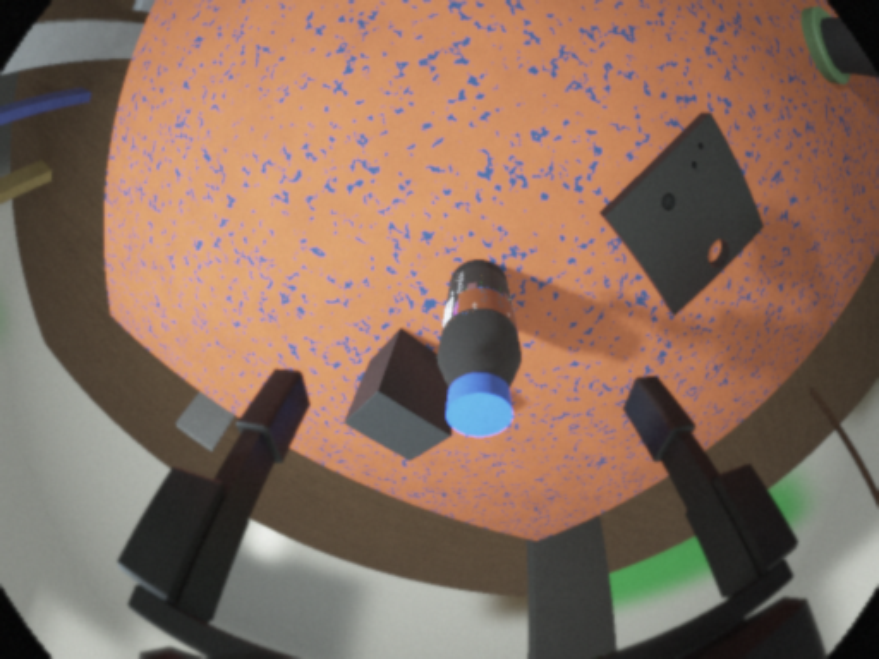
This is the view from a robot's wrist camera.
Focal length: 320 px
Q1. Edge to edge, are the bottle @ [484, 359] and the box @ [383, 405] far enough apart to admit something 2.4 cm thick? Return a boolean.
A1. true

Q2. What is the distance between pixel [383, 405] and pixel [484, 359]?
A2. about 10.2 cm

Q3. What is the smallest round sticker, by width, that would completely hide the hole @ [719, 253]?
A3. about 2.7 cm

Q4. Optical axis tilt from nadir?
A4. about 34 degrees

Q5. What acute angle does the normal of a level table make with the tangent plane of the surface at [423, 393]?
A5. about 0 degrees

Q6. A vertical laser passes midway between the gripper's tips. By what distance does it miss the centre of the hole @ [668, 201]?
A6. about 15.3 cm

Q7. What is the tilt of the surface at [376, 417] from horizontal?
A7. about 0 degrees

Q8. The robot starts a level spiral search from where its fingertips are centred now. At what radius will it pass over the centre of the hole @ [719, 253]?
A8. about 21.5 cm

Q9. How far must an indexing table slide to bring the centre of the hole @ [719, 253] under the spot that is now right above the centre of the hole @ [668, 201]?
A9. about 7.6 cm

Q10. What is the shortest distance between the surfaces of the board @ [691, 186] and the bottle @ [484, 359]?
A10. about 8.8 cm

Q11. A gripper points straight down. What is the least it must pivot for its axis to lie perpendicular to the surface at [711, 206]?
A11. about 0 degrees

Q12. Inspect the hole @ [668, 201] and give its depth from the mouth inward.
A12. about 0.9 cm

